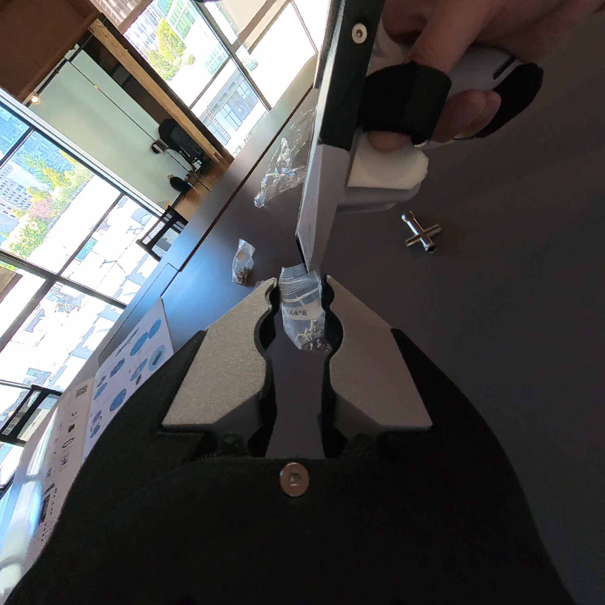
Compute the depth of the dark worktop at x=491, y=327 in camera coordinates. I need it in m. Answer: 0.15 meters
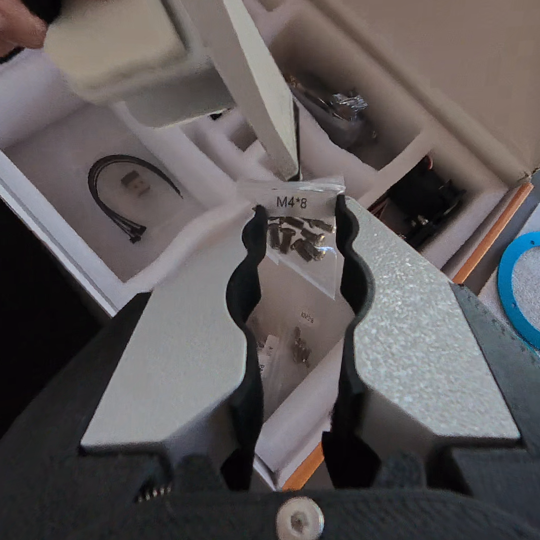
Compute the depth of the spot at x=524, y=278 in camera coordinates. I need it in m. Answer: 0.37 meters
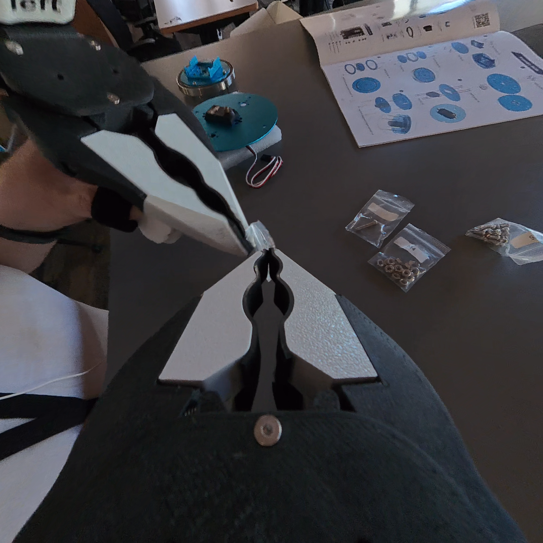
Compute the depth of the open booklet at x=426, y=82 in camera coordinates. I need it in m. Answer: 0.32 meters
